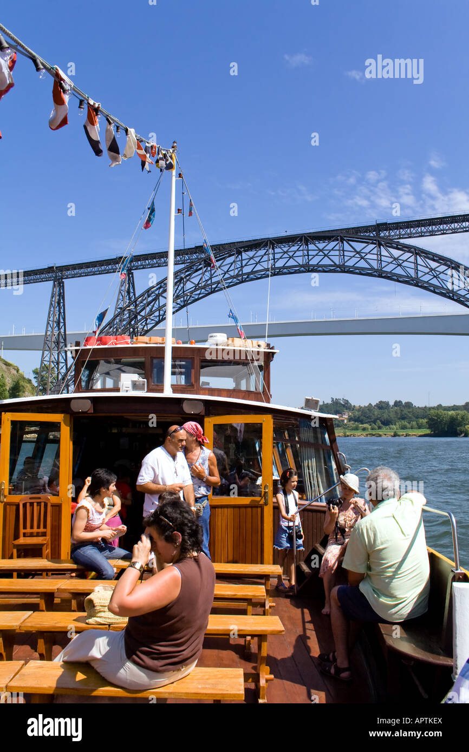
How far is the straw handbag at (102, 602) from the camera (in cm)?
297.1
